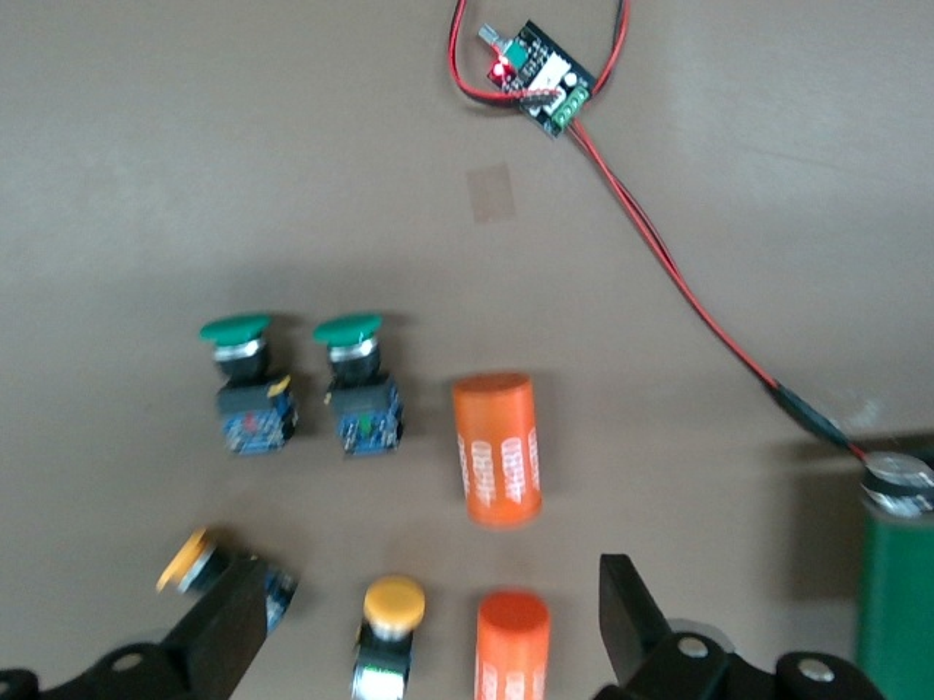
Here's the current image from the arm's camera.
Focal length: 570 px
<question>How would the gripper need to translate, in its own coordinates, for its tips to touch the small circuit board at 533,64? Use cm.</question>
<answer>Right: 4.2 cm, up: 20.1 cm and forward: 14.5 cm</answer>
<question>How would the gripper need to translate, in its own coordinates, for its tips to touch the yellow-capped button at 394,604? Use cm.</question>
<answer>Left: 3.9 cm, down: 11.4 cm and forward: 18.9 cm</answer>
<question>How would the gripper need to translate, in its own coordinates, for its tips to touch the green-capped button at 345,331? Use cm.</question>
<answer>Left: 5.9 cm, up: 6.3 cm and forward: 15.1 cm</answer>
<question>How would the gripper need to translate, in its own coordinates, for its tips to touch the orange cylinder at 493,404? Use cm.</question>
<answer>Right: 2.2 cm, up: 2.4 cm and forward: 14.3 cm</answer>
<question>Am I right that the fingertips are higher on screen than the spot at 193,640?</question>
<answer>Yes</answer>
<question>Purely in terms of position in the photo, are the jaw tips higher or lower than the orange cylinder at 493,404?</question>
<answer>Lower</answer>
